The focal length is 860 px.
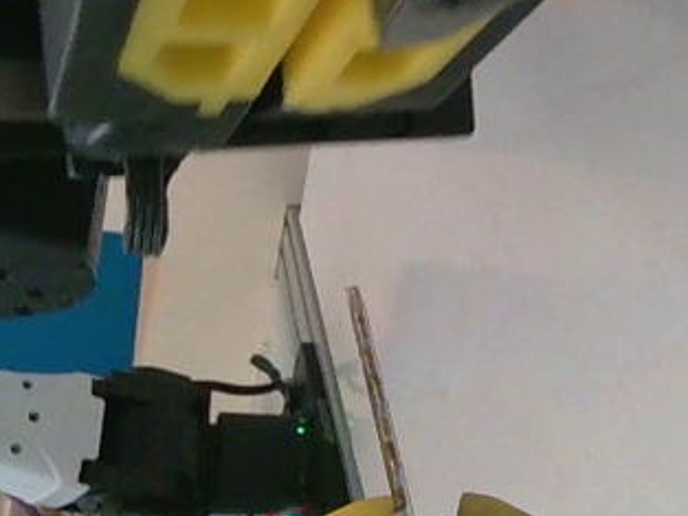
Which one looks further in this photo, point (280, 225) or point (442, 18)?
point (280, 225)

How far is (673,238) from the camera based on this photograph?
0.20 meters

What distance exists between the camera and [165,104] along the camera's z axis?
0.11 meters

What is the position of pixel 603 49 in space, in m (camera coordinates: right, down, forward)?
(0.074, -0.059, 0.237)

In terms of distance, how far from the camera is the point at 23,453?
0.47 metres

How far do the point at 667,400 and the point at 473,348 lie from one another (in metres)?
0.13

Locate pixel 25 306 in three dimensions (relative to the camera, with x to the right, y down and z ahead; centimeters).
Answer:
(-9.5, 1.4, 26.8)

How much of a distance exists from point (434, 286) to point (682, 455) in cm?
19.0

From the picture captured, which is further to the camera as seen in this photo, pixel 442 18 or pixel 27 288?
pixel 27 288

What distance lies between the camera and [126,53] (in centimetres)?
9.3

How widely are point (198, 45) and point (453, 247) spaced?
25.7 centimetres

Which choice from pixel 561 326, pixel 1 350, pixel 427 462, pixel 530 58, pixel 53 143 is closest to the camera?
pixel 53 143

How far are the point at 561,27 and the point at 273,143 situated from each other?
15.8cm

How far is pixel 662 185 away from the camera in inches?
7.94

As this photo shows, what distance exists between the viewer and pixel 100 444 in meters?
0.49

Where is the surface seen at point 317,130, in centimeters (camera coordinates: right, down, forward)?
(-0.4, -2.1, 14.1)

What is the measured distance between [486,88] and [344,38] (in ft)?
0.79

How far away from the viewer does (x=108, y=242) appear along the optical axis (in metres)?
0.80

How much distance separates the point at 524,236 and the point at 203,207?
55.8cm

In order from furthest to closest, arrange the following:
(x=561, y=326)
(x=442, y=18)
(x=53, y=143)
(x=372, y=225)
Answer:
(x=372, y=225) → (x=561, y=326) → (x=53, y=143) → (x=442, y=18)

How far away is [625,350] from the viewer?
21.1 centimetres

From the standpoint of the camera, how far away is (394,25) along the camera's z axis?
3.18 inches

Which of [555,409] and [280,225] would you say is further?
[280,225]
